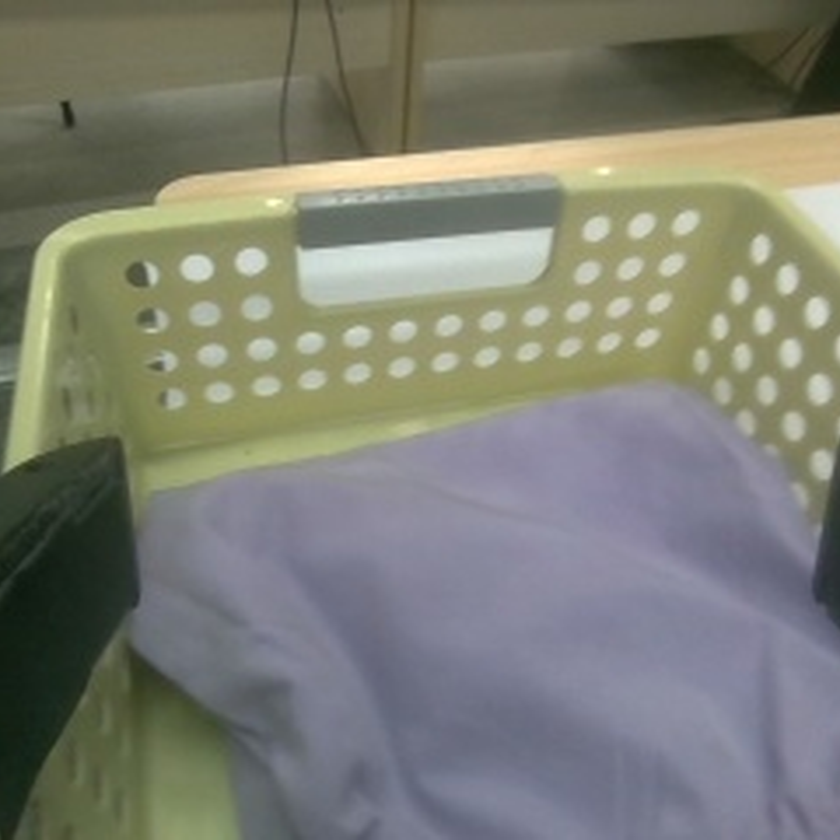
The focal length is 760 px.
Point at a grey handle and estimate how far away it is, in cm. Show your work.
Position in the image: (484, 204)
Edge pixels: (300, 221), (562, 200)
Size in the image = sqrt((562 - 300)^2 + (221 - 200)^2) = 263 px
Real size ≈ 7.7 cm
Distance from the camera = focal length * real size / size in the image = 760 * 7.7 / 263 = 22.3 cm
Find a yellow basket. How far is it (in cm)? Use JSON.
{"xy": [194, 355], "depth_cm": 23.1}
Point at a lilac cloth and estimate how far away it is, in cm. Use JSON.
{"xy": [505, 642], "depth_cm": 17.9}
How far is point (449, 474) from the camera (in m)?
0.235
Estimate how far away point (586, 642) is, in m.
0.180
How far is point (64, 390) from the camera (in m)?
0.174
